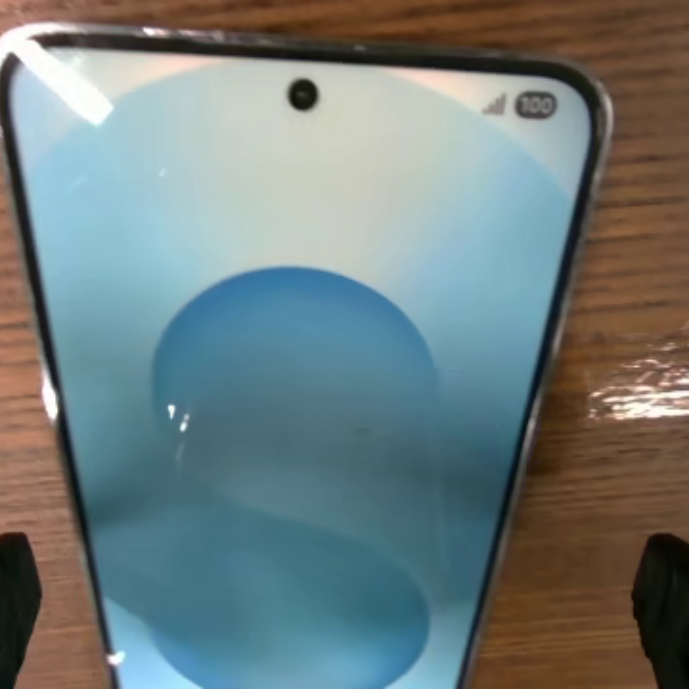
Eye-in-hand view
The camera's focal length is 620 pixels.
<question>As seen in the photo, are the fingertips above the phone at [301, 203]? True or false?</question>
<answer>false</answer>
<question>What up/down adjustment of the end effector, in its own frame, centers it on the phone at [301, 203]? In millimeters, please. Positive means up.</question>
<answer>53</answer>
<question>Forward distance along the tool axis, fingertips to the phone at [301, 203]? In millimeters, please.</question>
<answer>11</answer>
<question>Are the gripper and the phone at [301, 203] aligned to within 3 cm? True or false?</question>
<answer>false</answer>
